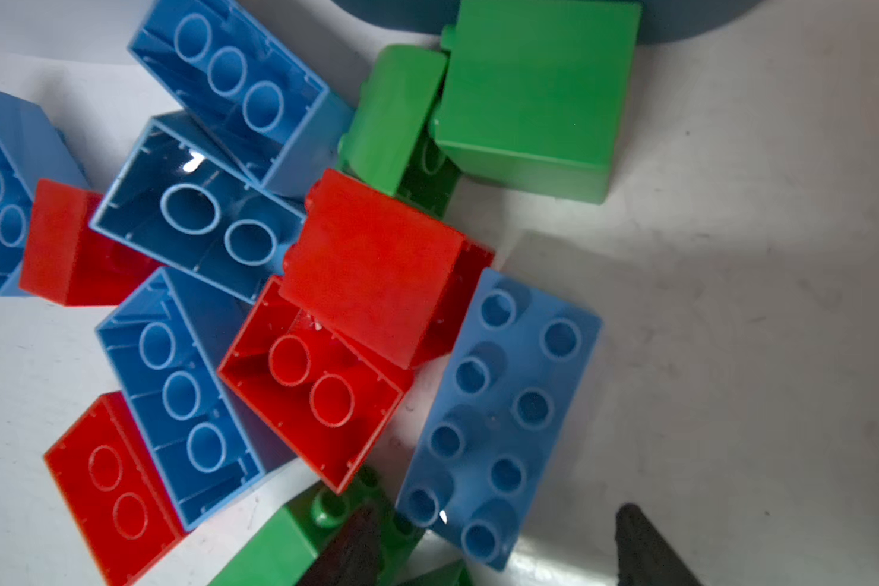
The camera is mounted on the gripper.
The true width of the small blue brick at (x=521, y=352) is 3.1 cm.
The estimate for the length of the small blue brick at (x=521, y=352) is 6.1 cm.
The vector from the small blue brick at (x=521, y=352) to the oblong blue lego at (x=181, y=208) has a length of 9.9 cm.
